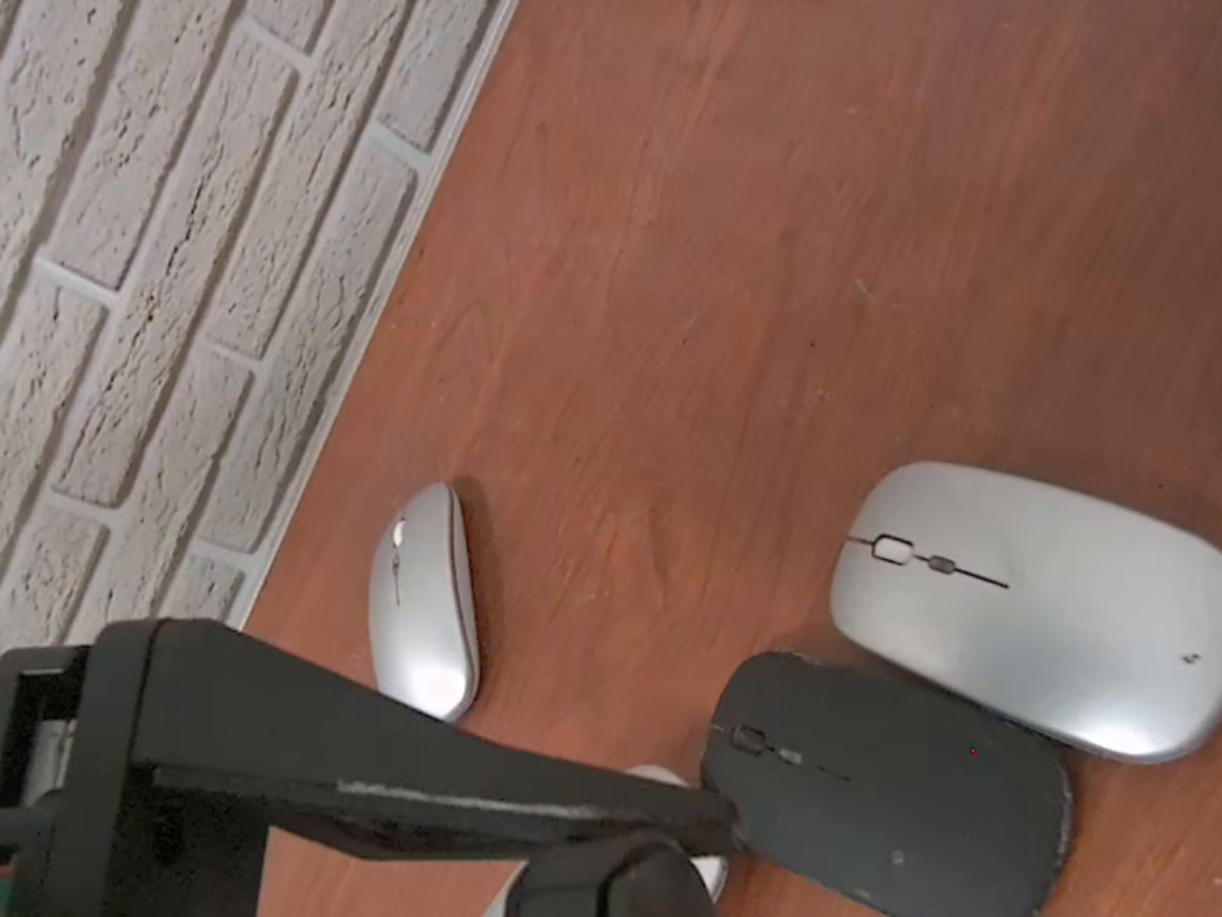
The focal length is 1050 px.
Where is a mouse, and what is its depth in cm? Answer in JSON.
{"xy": [1028, 592], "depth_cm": 27.5}
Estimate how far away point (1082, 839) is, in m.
0.27
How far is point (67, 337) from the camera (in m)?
0.57
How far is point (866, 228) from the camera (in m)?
0.36
